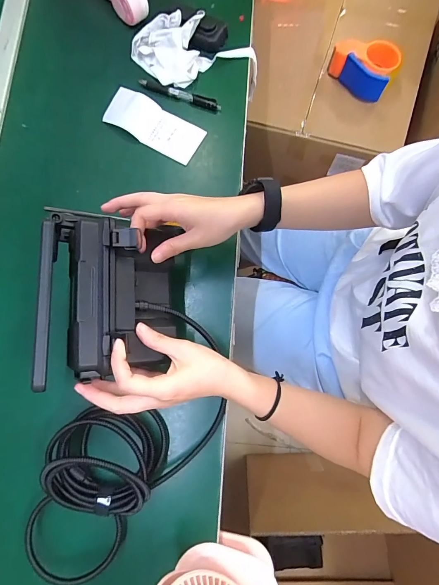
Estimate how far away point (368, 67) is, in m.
0.645
